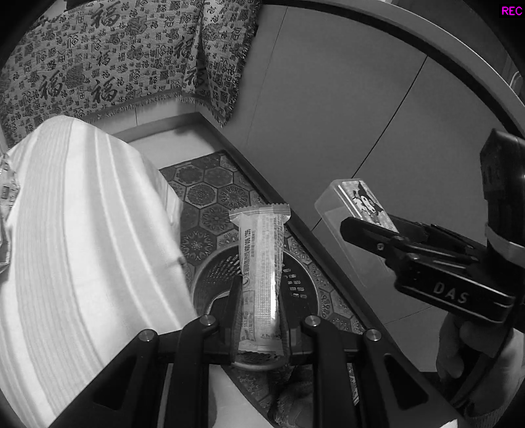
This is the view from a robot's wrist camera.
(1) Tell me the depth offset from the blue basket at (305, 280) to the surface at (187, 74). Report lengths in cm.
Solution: approx. 25 cm
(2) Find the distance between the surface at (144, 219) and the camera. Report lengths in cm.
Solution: approx. 13 cm
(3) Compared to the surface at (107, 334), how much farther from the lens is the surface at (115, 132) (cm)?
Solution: approx. 62 cm
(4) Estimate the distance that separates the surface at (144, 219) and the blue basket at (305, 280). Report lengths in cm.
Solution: approx. 34 cm
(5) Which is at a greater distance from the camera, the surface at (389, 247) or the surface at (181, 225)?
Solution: the surface at (181, 225)
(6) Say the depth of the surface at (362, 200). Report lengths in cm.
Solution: approx. 13 cm
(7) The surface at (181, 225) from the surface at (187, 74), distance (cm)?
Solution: approx. 65 cm
